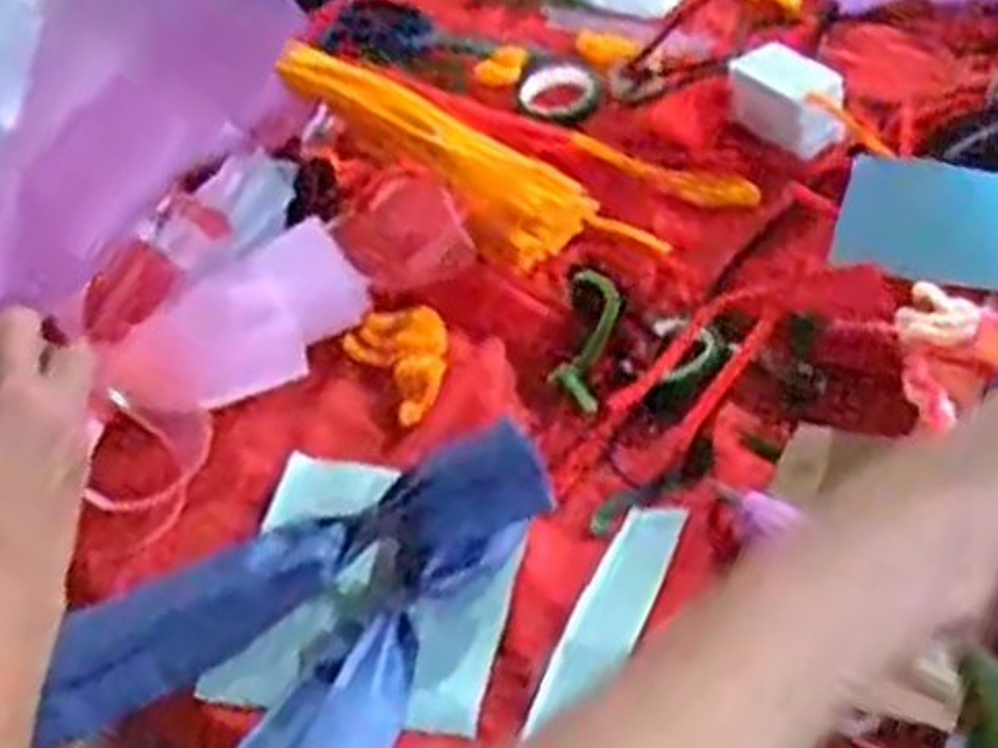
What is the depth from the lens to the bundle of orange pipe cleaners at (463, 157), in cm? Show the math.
Edges: (300, 41), (659, 254)
Actual size across the view ≈ 25.3 cm
Size in the image = sqrt((659 - 300)^2 + (254 - 41)^2) = 417 px
Focal length ≈ 1320 px
Depth = focal length * actual size / size in the image = 1320 * 25.3 / 417 = 80.1 cm
